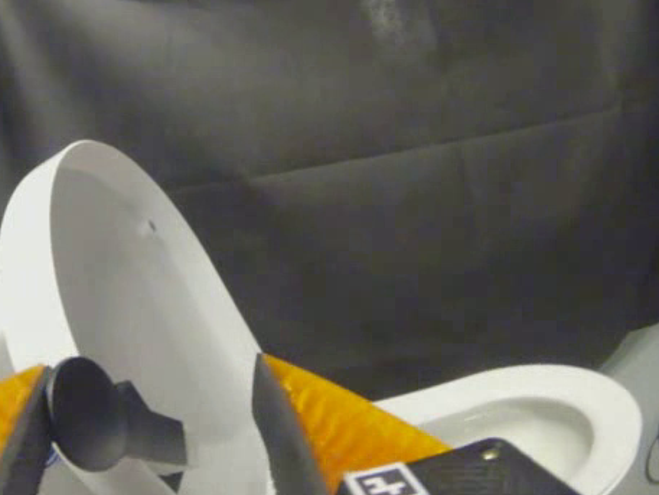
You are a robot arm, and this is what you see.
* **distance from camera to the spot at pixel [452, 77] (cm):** 67.2
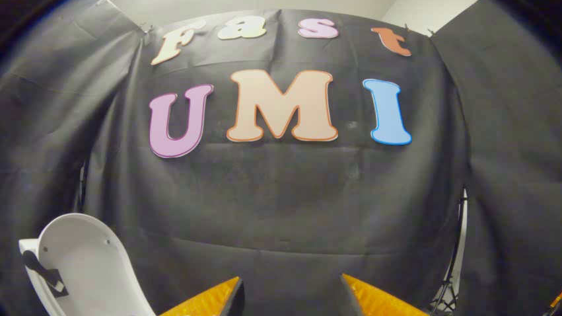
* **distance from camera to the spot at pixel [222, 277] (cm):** 60.6
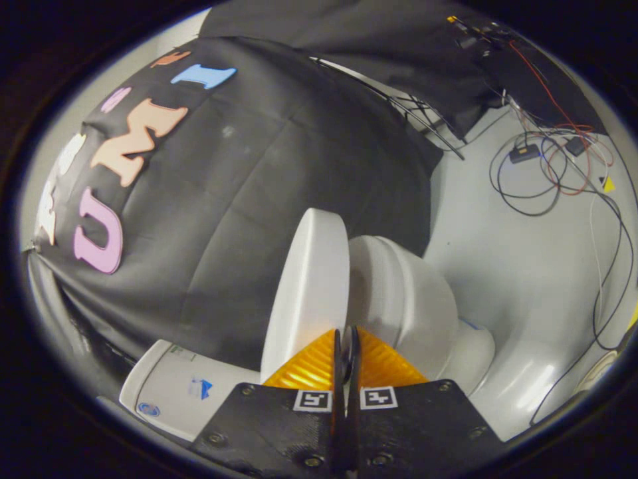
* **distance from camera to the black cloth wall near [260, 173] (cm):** 62.1
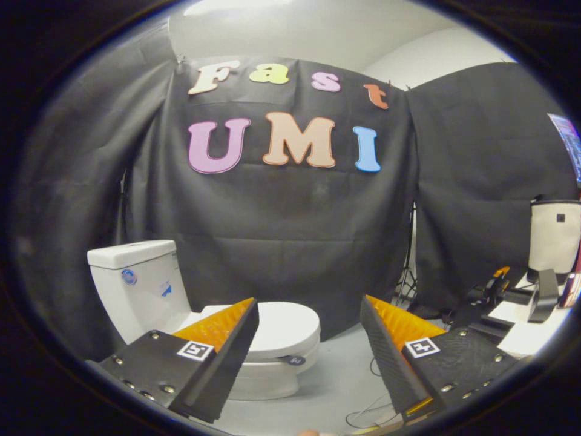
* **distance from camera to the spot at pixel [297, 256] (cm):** 91.4
